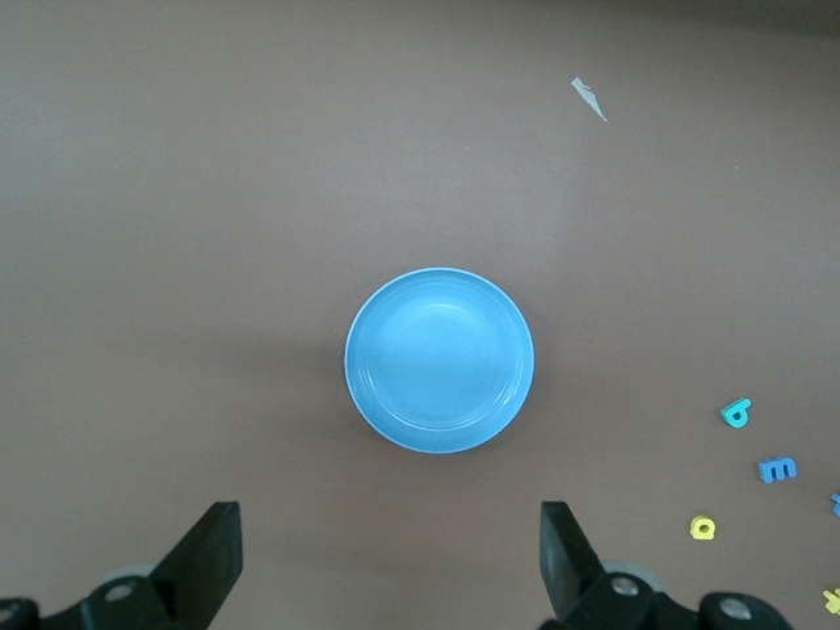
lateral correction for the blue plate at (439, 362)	Right
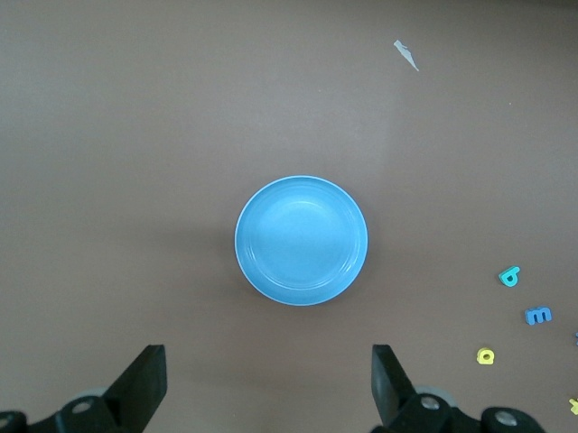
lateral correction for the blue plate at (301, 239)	Right
